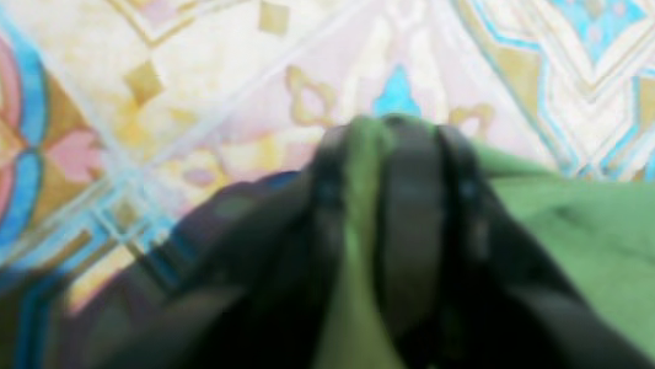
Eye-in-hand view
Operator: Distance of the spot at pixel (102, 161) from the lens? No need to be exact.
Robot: About 0.15 metres.
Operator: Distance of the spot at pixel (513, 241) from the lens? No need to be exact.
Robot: About 0.09 metres.
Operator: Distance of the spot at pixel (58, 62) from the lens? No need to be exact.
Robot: About 0.15 metres.
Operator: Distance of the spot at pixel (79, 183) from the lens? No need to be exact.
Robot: About 0.15 metres.
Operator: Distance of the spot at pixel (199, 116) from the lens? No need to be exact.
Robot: About 0.16 metres.
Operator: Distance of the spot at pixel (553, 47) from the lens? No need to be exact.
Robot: About 0.19 metres.
